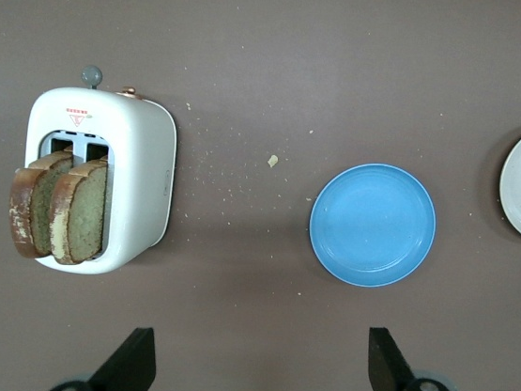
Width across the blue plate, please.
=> roughly 19.8 centimetres
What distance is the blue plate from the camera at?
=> roughly 58.7 centimetres
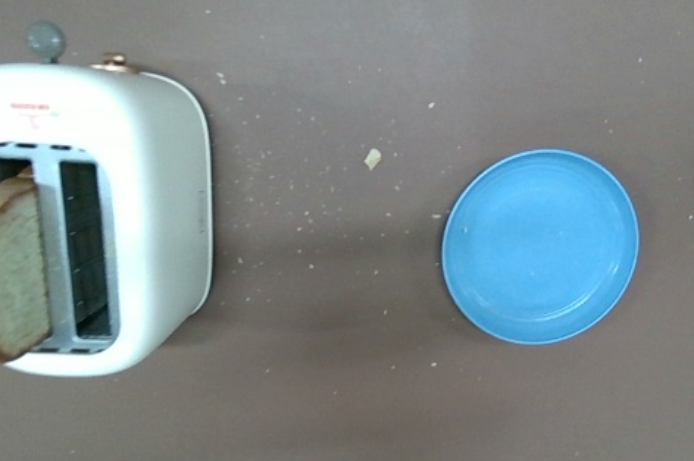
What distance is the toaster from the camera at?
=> roughly 37.7 centimetres
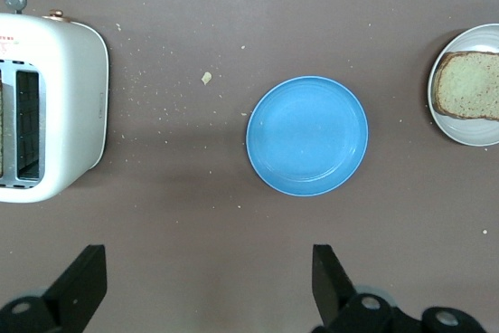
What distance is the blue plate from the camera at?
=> roughly 58.1 centimetres
